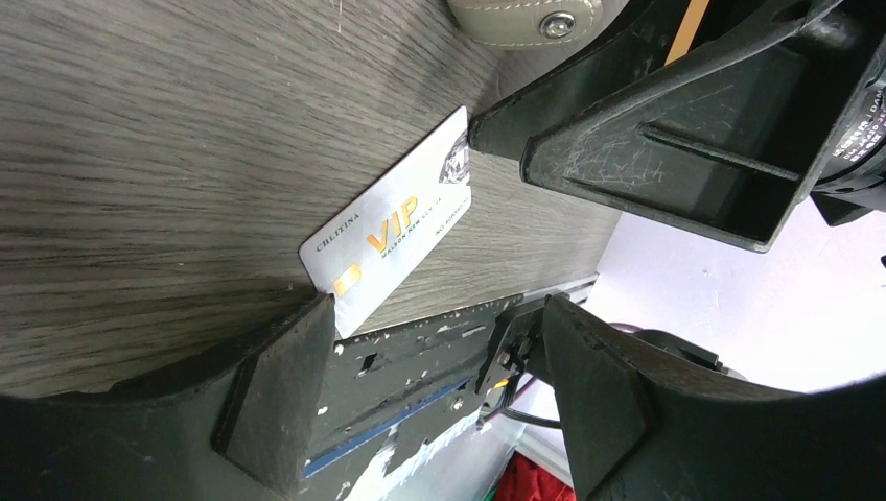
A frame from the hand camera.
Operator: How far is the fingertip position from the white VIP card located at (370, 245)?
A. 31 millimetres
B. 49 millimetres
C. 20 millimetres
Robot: A
